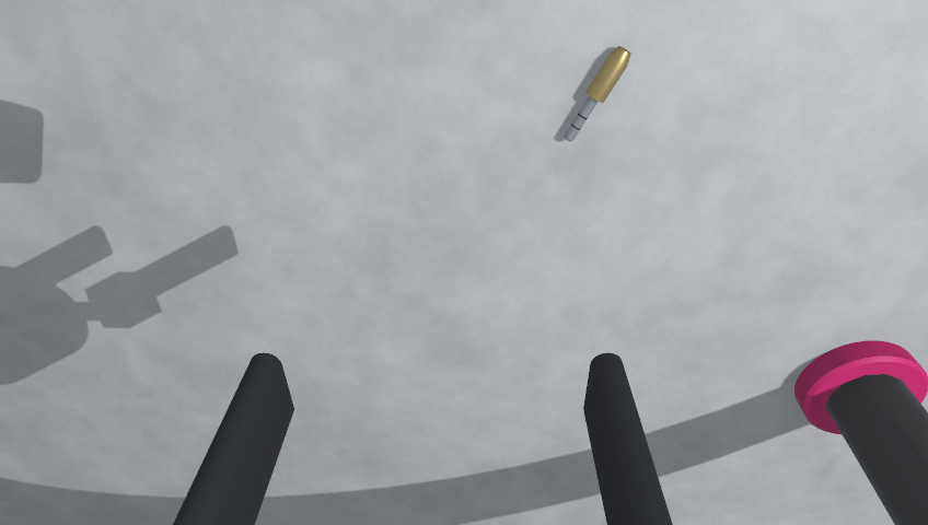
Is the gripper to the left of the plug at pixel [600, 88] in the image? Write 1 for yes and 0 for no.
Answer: 1
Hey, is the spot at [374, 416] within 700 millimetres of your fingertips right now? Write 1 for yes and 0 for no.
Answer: 1
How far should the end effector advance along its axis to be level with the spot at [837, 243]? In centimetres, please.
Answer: 23.4
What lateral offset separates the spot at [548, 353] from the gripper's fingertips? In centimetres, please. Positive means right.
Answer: 7.3
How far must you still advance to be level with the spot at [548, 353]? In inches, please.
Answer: 9.5
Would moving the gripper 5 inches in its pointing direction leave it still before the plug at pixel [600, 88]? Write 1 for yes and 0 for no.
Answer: 1
